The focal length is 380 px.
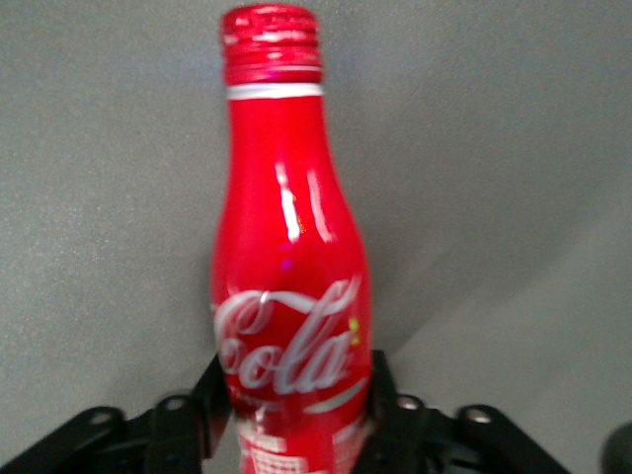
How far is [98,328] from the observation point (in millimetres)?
140

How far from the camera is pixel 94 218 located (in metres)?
0.13

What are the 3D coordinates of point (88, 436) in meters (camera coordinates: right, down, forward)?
(-0.058, 0.050, 0.094)

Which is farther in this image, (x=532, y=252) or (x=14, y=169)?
(x=532, y=252)

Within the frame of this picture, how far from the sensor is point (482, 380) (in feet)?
0.57

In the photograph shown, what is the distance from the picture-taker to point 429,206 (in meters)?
0.15

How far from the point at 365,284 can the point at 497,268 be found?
0.233ft

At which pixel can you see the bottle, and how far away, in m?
[290, 276], 0.106 m

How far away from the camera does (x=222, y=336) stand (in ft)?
0.37

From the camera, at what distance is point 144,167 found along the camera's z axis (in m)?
0.13

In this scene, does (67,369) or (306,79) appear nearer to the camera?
(306,79)

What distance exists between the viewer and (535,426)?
0.619ft

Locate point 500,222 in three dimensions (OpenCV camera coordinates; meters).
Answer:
(0.073, -0.006, 0.154)

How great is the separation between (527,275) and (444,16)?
0.11m

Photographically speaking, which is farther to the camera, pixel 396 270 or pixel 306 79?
pixel 396 270

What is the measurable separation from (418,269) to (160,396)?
0.12m

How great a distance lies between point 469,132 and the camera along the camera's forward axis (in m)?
0.14

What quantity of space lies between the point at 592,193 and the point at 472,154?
58 millimetres
